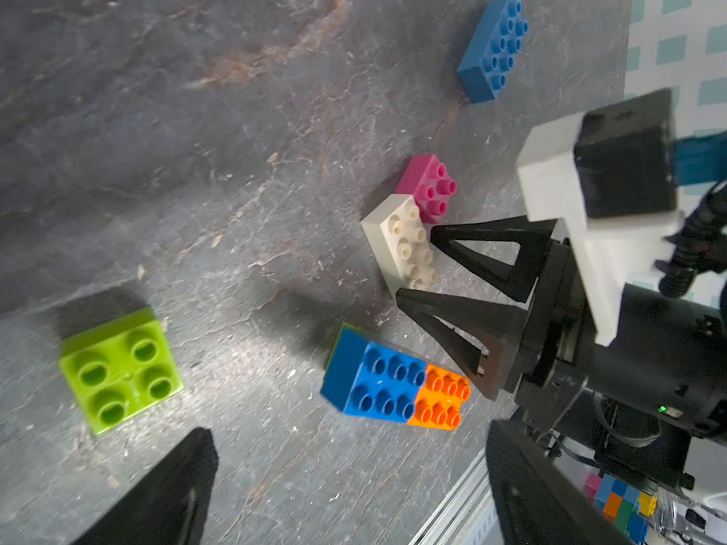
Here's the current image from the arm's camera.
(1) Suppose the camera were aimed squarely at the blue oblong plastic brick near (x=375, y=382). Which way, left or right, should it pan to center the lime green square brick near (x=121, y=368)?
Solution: left
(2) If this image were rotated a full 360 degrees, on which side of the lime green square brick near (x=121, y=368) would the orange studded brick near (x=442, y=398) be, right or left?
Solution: right
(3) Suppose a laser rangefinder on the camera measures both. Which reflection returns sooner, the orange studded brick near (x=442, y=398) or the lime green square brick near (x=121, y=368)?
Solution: the lime green square brick
